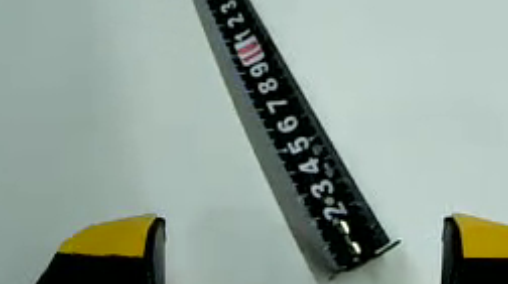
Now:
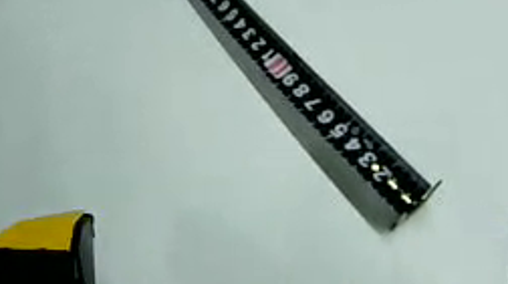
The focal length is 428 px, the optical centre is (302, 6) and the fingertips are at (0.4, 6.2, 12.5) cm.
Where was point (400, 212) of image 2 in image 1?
[341, 264]
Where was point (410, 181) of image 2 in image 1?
[366, 227]
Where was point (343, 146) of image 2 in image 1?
[298, 166]
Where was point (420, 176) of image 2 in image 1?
[379, 225]
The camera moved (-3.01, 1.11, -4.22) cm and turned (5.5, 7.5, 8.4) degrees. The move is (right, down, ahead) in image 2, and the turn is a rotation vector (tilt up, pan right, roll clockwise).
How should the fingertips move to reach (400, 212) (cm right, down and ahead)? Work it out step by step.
Same point in image 1: (341, 264)
Lens distortion: noticeable, but triangulation still works here
Corrected for the turn = (341, 264) rotated by (-5.5, -7.5, -8.4) degrees = (328, 316)
Disparity in y = 316 - 212 = 104 px
Pixels from centre = 316 - 6 = 310 px
Depth = (focal length * move down - pixels from centre * move ahead) / disparity = (428 * 1.11 - 310 * (-4.22)) / 104 = (475.08 - (-1308.2)) / 104 = 1783.28 / 104 = 17.1 cm
Right of the camera ~ 4.3 cm
Down from the camera ~ 9.1 cm
From the fingertips = (right, down, depth) - fingertips = (4.3, 9.1, 17.1) - (0.4, 6.2, 12.5) = (3.9, 2.9, 4.6) cm
Between the fingers? no
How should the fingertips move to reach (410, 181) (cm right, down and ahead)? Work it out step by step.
Same point in image 1: (366, 227)
Lens distortion: noticeable, but triangulation still works here
Corrected for the turn = (366, 227) rotated by (-5.5, -7.5, -8.4) degrees = (347, 269)
Disparity in y = 269 - 181 = 88 px
Pixels from centre = 269 - 6 = 263 px
Depth = (focal length * move down - pixels from centre * move ahead) / disparity = (428 * 1.11 - 263 * (-4.22)) / 88 = (475.08 - (-1109.86)) / 88 = 1584.94 / 88 = 18.0 cm
Right of the camera ~ 4.9 cm
Down from the camera ~ 8.0 cm
From the fingertips = (right, down, depth) - fingertips = (4.9, 8.0, 18.0) - (0.4, 6.2, 12.5) = (4.5, 1.8, 5.5) cm
Between the fingers? no
